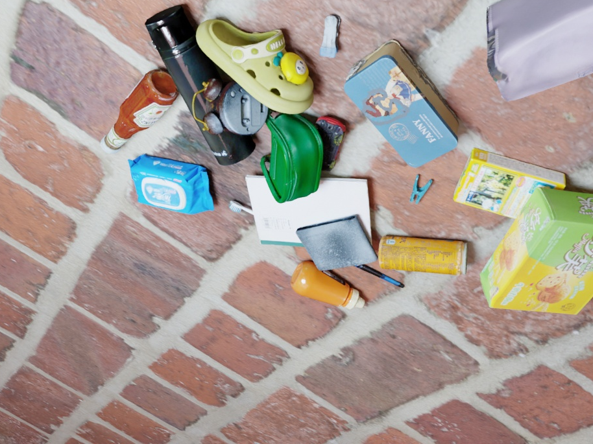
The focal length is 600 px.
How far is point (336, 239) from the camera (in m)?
1.021
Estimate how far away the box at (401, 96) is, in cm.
83.5
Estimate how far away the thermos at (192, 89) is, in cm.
91.3
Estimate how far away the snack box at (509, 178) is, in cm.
89.1
